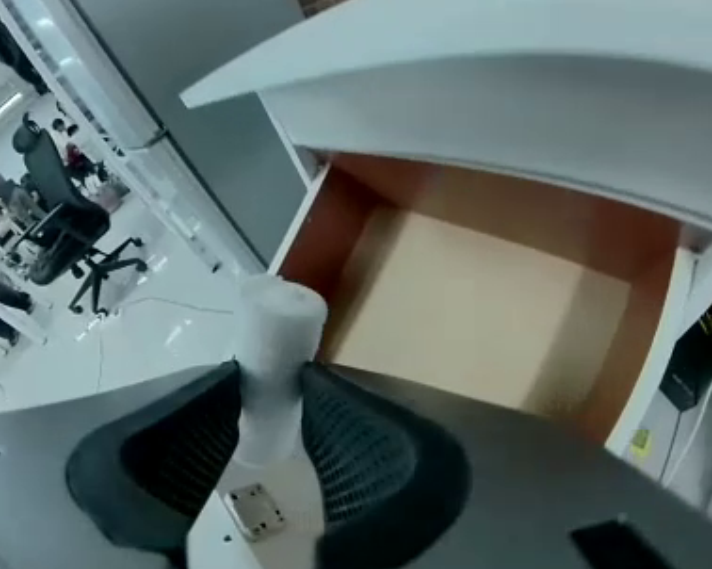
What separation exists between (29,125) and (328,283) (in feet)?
6.41

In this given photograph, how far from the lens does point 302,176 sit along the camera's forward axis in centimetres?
28.9

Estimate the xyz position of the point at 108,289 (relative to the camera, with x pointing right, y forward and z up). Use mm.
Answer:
(-1752, 1572, -123)

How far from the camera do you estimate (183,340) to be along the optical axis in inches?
49.94

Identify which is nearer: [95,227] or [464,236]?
[464,236]

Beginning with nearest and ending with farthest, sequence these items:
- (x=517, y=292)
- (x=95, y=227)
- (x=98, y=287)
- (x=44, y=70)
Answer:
1. (x=517, y=292)
2. (x=44, y=70)
3. (x=95, y=227)
4. (x=98, y=287)

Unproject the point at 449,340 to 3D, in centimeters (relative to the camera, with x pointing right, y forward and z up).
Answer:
(9.6, 30.6, -5.7)

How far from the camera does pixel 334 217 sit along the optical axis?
1.059 ft

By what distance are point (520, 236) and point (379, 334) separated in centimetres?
17.9

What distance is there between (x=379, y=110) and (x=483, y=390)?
0.26m

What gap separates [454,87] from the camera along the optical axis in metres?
0.12

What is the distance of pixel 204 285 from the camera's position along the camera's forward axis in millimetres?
1416

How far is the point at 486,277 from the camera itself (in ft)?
0.99

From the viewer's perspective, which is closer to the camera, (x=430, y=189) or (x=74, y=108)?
(x=430, y=189)

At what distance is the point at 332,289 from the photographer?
1.242 feet

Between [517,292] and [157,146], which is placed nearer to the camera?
[517,292]

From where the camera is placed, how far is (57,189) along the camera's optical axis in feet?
2.88

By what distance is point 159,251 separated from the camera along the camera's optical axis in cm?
166.3

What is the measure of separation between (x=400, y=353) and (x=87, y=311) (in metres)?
2.23

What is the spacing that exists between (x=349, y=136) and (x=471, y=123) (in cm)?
9.7

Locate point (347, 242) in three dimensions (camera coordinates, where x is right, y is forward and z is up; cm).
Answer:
(-1.0, 36.2, 5.3)

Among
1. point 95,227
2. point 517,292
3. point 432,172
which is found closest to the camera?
point 432,172

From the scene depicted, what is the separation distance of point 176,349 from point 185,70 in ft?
4.18
